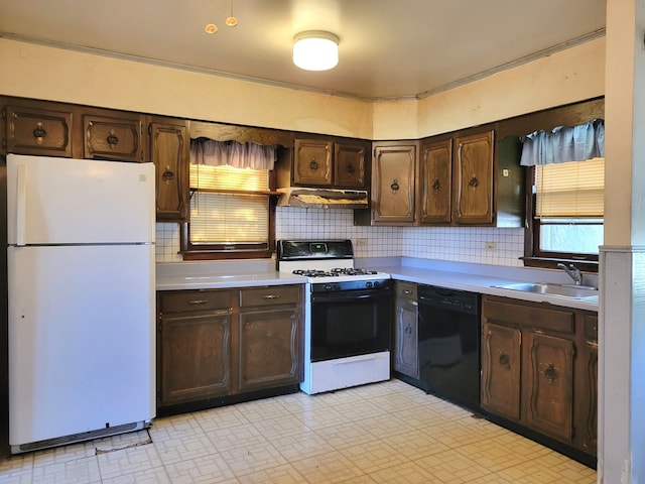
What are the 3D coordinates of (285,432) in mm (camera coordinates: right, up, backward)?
(-238, -1227, -3100)

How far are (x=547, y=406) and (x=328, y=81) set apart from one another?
280cm

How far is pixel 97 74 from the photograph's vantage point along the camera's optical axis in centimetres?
323

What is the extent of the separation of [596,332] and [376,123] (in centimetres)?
254

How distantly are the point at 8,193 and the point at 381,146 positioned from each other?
286cm

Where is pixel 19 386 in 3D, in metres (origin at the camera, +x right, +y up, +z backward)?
(-1.71, -0.82, -2.71)

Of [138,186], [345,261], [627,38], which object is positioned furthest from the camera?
[345,261]

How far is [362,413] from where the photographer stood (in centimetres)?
341

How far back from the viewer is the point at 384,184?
4.31 m

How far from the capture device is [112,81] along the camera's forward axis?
3271 mm

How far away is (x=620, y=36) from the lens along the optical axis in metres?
2.23

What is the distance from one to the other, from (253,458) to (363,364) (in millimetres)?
1418

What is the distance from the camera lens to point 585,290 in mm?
3143

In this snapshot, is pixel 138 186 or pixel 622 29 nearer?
pixel 622 29

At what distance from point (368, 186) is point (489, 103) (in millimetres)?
1231

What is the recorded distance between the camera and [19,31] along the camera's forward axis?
292 cm

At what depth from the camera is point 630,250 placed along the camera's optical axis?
7.18 ft

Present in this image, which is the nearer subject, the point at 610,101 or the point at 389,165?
the point at 610,101

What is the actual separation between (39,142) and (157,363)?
1628mm

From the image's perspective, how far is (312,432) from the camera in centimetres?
310

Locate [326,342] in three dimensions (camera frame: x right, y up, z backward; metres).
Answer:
(0.03, -0.79, -3.77)

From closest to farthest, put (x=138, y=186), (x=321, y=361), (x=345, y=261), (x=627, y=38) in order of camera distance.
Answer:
(x=627, y=38) → (x=138, y=186) → (x=321, y=361) → (x=345, y=261)

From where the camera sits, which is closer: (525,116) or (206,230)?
(525,116)
